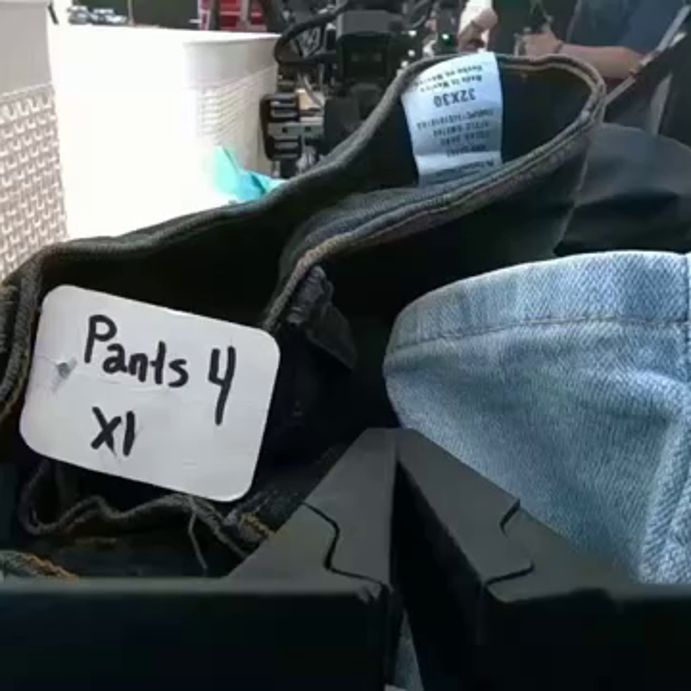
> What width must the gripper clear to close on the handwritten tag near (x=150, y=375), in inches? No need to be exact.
Close to 2 in.
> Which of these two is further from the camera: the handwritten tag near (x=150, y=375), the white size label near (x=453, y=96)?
The white size label, it's more distant.
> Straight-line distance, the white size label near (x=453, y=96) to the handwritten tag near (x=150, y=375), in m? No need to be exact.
Estimated: 0.13 m.
